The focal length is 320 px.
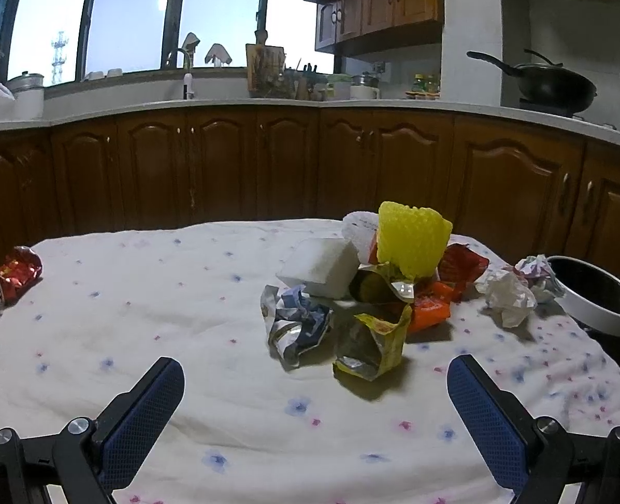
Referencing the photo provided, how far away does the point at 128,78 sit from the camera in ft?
5.129

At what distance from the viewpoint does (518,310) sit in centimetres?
27.4

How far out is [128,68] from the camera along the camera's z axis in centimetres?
161.6

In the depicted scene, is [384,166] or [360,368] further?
[384,166]

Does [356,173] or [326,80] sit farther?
[326,80]

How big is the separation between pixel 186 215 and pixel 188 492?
151.9 cm

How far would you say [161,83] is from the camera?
165.8cm

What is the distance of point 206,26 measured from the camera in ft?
5.664

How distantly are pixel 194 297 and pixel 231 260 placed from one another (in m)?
0.097

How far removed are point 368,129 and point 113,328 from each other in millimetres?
1265

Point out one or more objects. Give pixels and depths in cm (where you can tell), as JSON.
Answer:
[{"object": "crumpled silver wrapper", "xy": [297, 322], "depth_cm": 25.3}, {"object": "yellow-green snack bag", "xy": [373, 343], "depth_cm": 22.6}, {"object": "red wrapper", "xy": [18, 271]}, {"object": "table", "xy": [205, 423], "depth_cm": 18.3}, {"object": "yellow foam fruit net", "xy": [413, 237]}, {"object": "orange wrapper", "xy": [428, 304], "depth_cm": 29.0}]

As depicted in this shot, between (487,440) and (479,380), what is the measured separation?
1.9cm

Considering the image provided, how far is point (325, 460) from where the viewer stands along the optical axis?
0.534ft

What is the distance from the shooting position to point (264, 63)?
174.9 cm

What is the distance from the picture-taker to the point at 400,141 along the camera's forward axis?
44.51 inches

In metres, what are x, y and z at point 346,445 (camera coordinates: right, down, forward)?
(0.023, 0.122, 0.175)

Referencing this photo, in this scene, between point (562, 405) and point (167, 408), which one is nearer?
point (167, 408)

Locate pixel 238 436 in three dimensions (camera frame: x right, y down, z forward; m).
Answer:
(-0.047, 0.118, 0.177)
